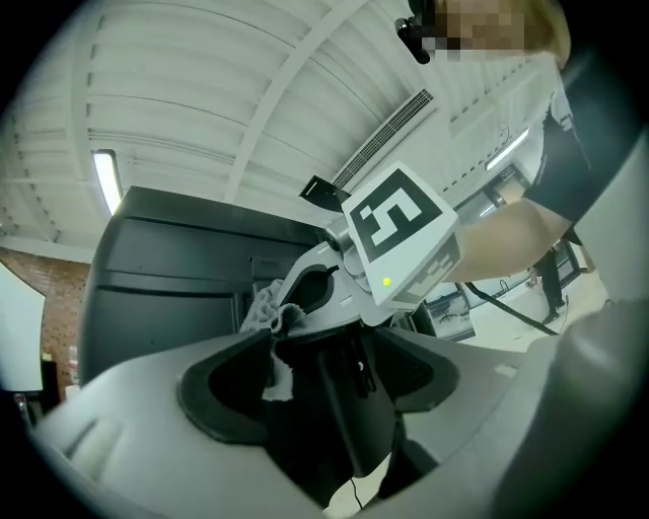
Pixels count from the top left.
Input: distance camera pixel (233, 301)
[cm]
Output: around 23.4 cm
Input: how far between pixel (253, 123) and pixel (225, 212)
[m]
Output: around 1.105 m
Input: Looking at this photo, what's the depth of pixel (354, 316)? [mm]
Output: around 122 mm
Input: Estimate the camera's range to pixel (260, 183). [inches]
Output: around 61.1 in
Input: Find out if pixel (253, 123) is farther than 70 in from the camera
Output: no
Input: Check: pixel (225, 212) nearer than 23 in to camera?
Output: yes
